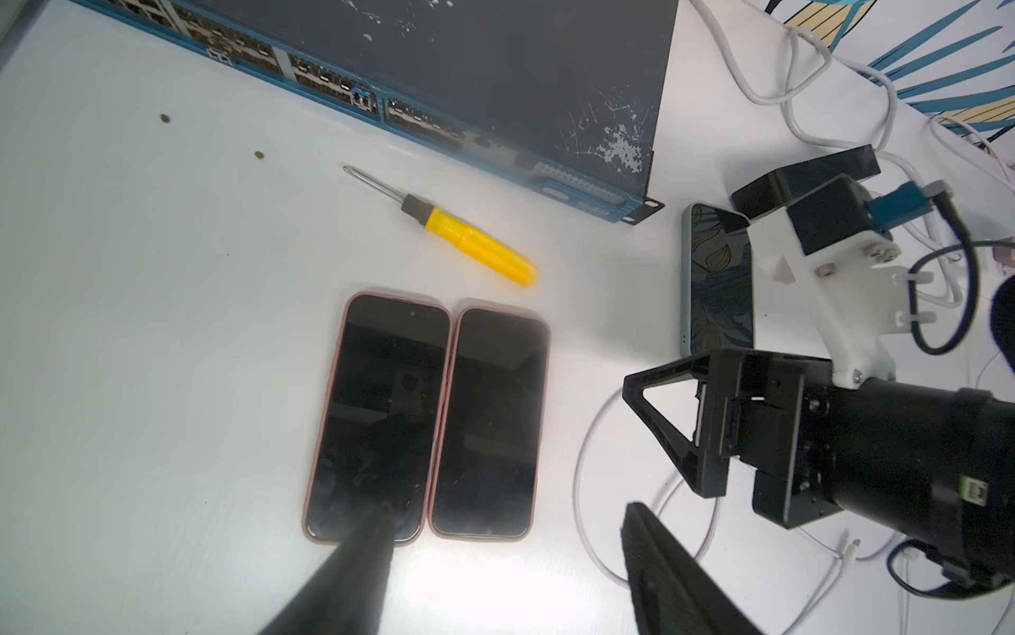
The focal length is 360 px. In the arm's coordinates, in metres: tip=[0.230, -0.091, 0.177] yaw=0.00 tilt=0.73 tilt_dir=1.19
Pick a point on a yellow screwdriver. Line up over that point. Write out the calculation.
Yellow screwdriver: pixel (473, 246)
Where the gripper would land: (433, 440)
Gap right in the image ≈ 0.025 m
Gap up in the image ≈ 0.131 m
Image right, in the arm's axes = (cos(yaw), sin(yaw)) = (cos(0.00), sin(0.00)) = (1.000, 0.000)
Image up, in the arm's axes = (-sin(yaw), cos(yaw)) = (0.000, 1.000)
Move = gap right × image right + gap up × image up = 0.025 × (1.000, 0.000) + 0.131 × (0.000, 1.000) = (0.025, 0.131) m
Target = tip + move = (0.230, -0.091) + (0.025, 0.131) = (0.255, 0.040) m
Distance to move = √(0.025² + 0.131²) = 0.133 m
Lined up before the move (within 0.02 m)? 0.133 ≥ 0.02, so no
